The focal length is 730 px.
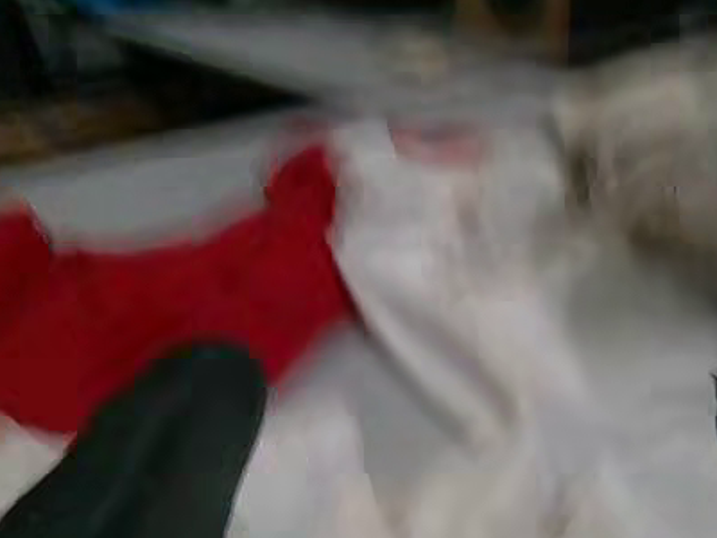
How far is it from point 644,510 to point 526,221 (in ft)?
0.717

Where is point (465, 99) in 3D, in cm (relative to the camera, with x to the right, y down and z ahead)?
(10.8, -16.7, 73.3)

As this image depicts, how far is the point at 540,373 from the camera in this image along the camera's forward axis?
29.5 cm

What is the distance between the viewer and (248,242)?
0.399m

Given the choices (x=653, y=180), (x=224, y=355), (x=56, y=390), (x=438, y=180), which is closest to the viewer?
(x=224, y=355)

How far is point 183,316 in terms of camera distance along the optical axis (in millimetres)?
321

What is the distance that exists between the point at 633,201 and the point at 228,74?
2.220ft

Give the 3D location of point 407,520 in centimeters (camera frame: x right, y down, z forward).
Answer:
(1.2, 6.3, 17.6)

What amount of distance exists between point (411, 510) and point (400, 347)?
144 millimetres

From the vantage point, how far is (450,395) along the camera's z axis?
0.294 m

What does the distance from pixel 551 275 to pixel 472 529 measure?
20.9 centimetres

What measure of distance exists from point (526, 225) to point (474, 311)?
0.075m

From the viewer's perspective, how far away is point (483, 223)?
0.391 metres

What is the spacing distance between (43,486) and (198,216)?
417 millimetres

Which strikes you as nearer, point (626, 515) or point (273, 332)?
point (626, 515)

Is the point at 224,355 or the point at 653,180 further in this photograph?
the point at 653,180

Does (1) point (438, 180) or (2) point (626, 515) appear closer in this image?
(2) point (626, 515)

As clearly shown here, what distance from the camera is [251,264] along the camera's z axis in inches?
14.88

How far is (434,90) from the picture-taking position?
2.485ft

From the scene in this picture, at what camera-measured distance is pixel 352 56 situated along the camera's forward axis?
86.0 centimetres

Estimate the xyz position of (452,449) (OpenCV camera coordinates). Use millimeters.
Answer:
(36, 68, 268)

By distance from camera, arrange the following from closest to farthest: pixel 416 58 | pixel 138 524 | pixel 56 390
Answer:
pixel 138 524 → pixel 56 390 → pixel 416 58

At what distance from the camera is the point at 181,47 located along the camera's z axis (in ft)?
3.187
